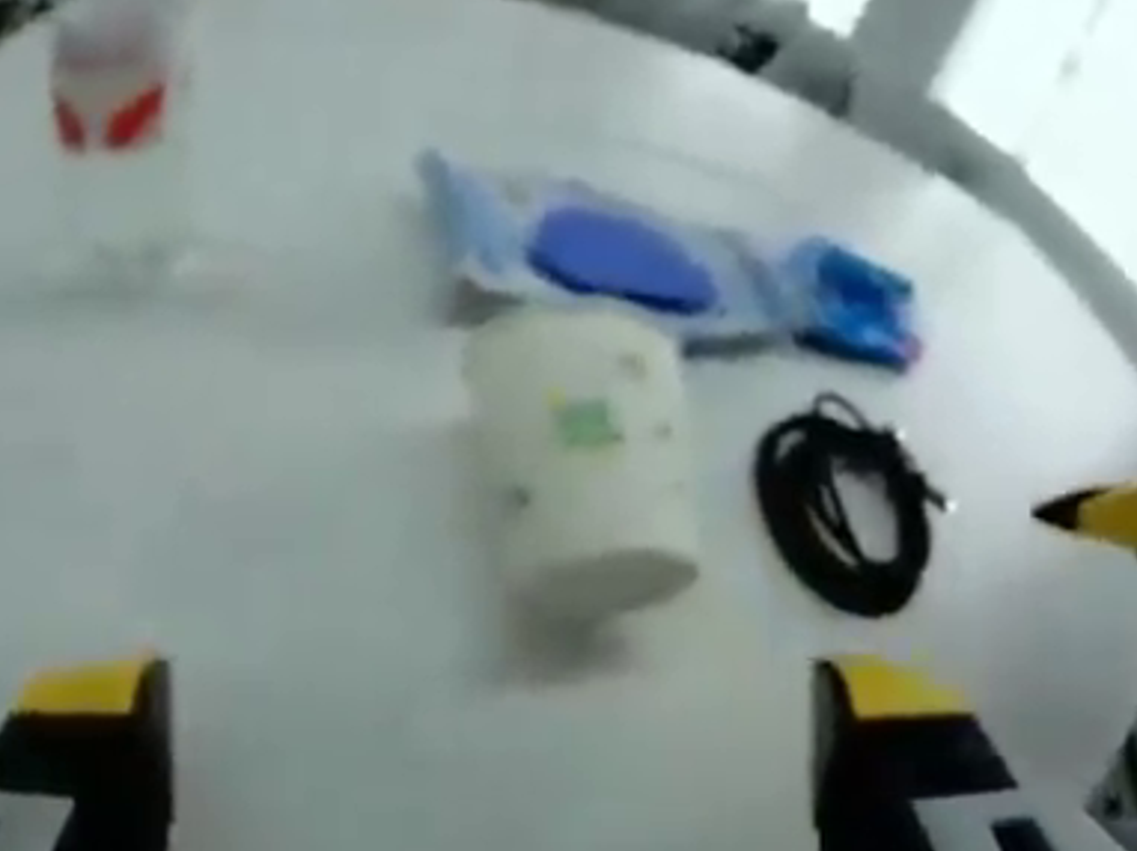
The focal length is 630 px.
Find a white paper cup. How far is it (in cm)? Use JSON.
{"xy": [581, 406], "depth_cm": 17.1}
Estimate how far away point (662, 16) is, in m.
2.120
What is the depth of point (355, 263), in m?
0.274
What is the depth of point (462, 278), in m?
0.259
